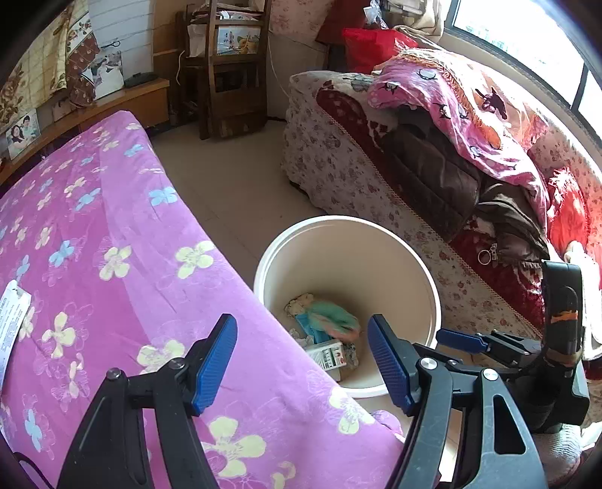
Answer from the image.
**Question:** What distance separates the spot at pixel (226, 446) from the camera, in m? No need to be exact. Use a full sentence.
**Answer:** Looking through the camera, the spot at pixel (226, 446) is about 0.10 metres away.

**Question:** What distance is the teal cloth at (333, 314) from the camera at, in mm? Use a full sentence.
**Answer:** The teal cloth at (333, 314) is at a depth of 489 millimetres.

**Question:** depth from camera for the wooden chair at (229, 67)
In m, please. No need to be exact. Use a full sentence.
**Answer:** The distance from the camera to the wooden chair at (229, 67) is 0.91 metres.

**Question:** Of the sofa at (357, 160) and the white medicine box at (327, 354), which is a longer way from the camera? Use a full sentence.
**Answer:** Comparing how far the sofa at (357, 160) and the white medicine box at (327, 354) are from the camera, the farther is the sofa.

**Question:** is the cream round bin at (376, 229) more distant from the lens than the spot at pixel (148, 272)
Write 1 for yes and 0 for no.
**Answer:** 1

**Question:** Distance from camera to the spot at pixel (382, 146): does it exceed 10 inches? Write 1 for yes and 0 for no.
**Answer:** 1

